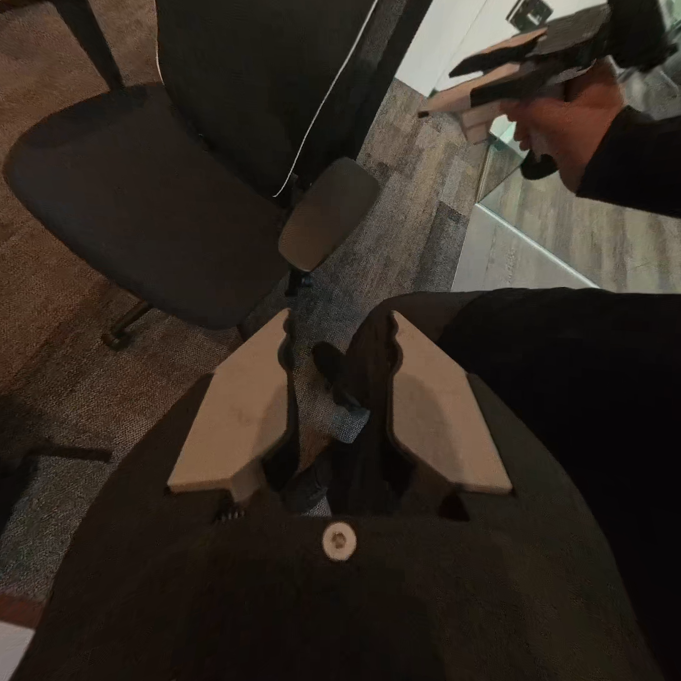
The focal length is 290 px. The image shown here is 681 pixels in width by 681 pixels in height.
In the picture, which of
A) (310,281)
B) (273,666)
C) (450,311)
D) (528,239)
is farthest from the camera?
(528,239)

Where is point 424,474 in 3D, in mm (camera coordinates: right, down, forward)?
(19, 30, 66)

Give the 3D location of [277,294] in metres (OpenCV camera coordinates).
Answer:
(-0.242, -0.176, 1.104)

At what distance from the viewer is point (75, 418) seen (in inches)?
32.04

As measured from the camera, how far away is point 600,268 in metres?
1.894

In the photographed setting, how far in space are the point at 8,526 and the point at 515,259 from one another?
2.216m

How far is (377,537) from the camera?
50mm

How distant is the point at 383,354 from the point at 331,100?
0.427 m

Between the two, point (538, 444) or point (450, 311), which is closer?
point (538, 444)

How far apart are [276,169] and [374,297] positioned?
2.350ft

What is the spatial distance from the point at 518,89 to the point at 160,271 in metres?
0.597

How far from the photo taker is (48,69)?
104.0 centimetres

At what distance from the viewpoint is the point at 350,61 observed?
1.384 feet

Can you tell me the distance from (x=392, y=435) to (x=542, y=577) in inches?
1.41

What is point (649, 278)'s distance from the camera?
2.075 metres

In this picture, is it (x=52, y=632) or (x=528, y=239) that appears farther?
(x=528, y=239)

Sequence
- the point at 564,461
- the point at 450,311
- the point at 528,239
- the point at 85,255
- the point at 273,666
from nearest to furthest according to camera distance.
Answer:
1. the point at 273,666
2. the point at 564,461
3. the point at 450,311
4. the point at 85,255
5. the point at 528,239

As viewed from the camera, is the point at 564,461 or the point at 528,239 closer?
the point at 564,461

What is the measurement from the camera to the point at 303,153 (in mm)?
573

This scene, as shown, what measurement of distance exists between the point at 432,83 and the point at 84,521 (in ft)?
7.606

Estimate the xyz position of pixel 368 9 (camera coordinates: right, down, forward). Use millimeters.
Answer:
(37, -437, 380)

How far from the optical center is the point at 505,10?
1.351 meters

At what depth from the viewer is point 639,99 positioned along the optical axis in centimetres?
292.5
